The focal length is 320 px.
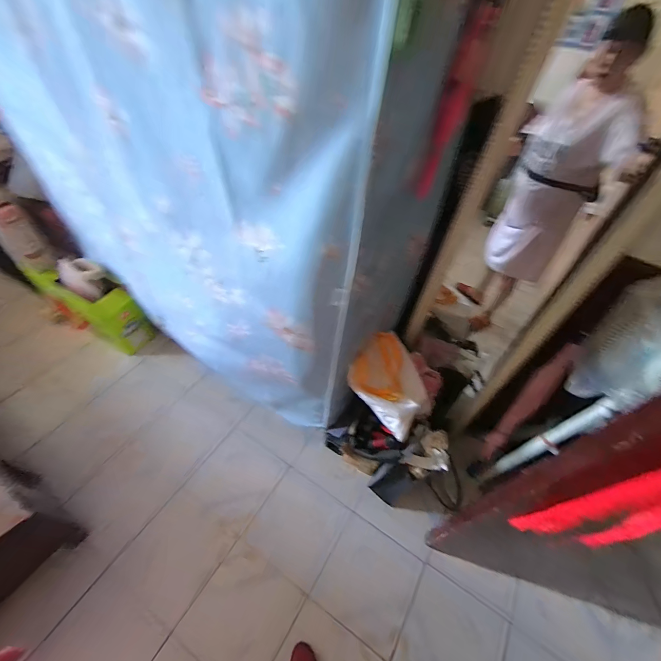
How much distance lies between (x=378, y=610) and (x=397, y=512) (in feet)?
0.951

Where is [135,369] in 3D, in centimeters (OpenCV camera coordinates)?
(-89.0, 17.9, 147.0)

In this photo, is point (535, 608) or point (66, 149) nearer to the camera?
point (66, 149)

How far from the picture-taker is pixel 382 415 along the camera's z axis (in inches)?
38.56

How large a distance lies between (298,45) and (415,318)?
33.72 inches

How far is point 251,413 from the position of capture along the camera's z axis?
55.57 inches

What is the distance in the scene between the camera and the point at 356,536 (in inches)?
44.98

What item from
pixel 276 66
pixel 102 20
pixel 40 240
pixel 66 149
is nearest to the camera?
pixel 276 66

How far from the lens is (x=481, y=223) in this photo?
2585 mm

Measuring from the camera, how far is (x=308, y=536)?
113.8 centimetres

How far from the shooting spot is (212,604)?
1003 mm

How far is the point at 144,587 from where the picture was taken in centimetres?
100.6

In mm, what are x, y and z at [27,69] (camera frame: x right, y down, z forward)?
(-715, -617, 763)

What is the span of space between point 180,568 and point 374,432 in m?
0.774

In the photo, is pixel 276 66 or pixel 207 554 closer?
pixel 276 66

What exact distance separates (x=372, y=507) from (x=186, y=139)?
1245 millimetres

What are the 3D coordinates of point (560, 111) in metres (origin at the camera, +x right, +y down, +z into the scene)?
(0.989, -0.944, 1.389)

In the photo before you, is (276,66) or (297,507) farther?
(297,507)

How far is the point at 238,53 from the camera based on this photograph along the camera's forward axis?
442 mm

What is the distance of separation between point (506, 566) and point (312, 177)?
1444 millimetres

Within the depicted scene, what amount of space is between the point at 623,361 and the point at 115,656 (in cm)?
151.9

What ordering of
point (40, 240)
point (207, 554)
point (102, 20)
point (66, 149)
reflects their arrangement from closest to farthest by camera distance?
1. point (102, 20)
2. point (66, 149)
3. point (207, 554)
4. point (40, 240)

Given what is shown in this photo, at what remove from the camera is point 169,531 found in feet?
3.673
